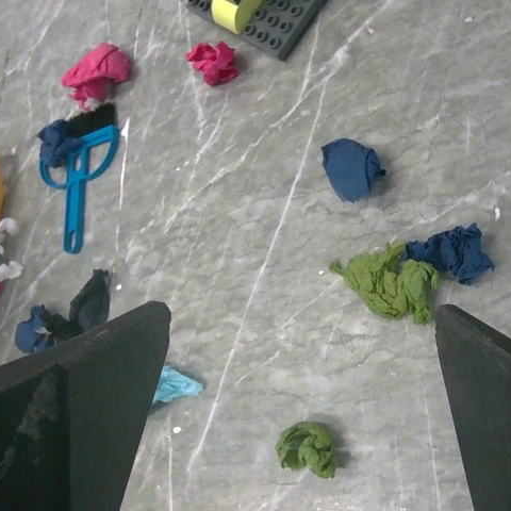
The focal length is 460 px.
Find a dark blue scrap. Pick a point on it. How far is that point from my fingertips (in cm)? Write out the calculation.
Where the fingertips would meet: pixel (299, 311), depth ≈ 14.9 cm
Dark blue scrap: pixel (350, 160), depth ≈ 32.8 cm
Ahead = object depth - fingertip depth = 32.8 - 14.9 = 17.9 cm
Right of the fingertips ≈ 3.0 cm
Down from the fingertips ≈ -8.5 cm
Distance = √(ahead² + right² + down²) = √(17.9² + 3.0² + (-8.5)²) = 20.0 cm
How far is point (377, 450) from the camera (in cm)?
30.3
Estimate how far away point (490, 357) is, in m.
0.101
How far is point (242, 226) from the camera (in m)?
0.385
